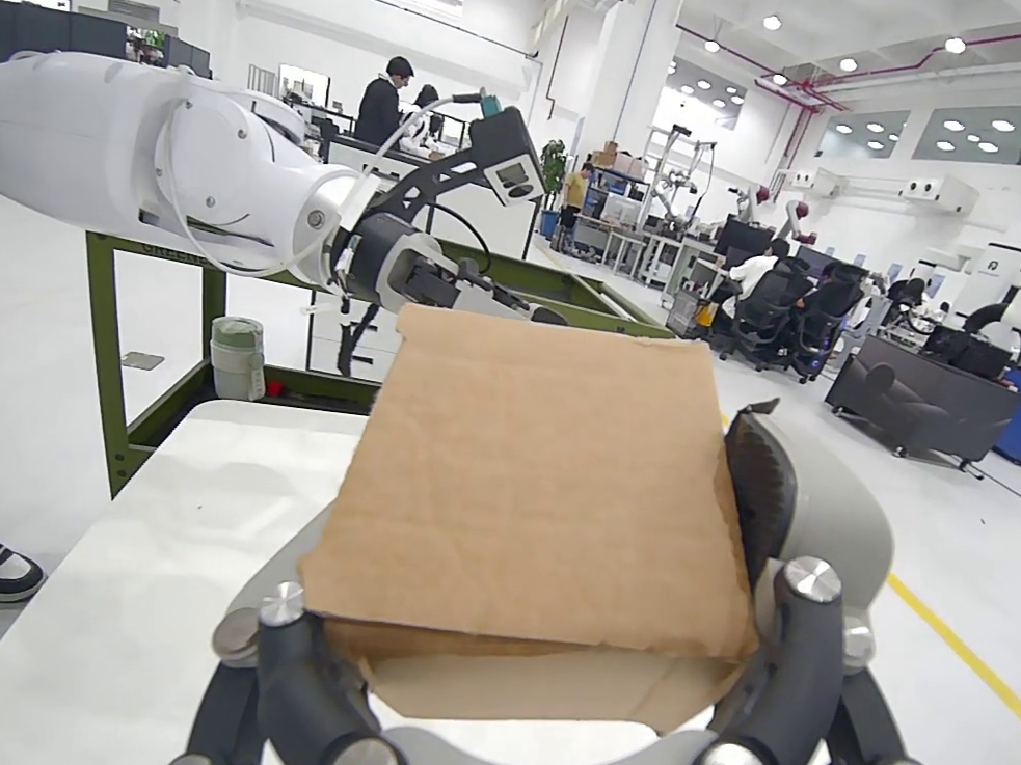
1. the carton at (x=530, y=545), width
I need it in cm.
approximately 7.5 centimetres
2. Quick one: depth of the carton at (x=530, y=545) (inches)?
approximately 3.5 inches
